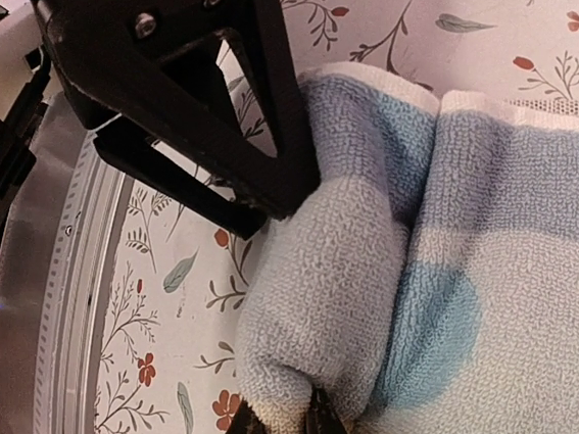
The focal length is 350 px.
When you look at this picture and think about how far things are from the camera, which would you say is nearer, pixel (170,268) or pixel (61,366)?
[A] pixel (170,268) [B] pixel (61,366)
Answer: A
From this vantage point, how far off is pixel (292,393)?
[A] 7.5 cm [B] 11.0 cm
Answer: A
Please estimate how far pixel (118,244) lies from pixel (96,408).
[A] 11.6 cm [B] 24.1 cm
Answer: A
Estimate the camera's range to pixel (96,408).
[A] 18.5 cm [B] 35.5 cm
Answer: A
Could you estimate how far pixel (160,241) is from the camera?
[A] 27.0 cm [B] 18.7 cm
Answer: B
Is it the case that pixel (118,244) is closer to the camera than pixel (535,89)?
[A] No [B] Yes
Answer: A
Between pixel (292,393) and pixel (61,366), how far is it?
[A] 48.0 cm [B] 169.1 cm [C] 90.1 cm [D] 25.6 cm
Answer: D
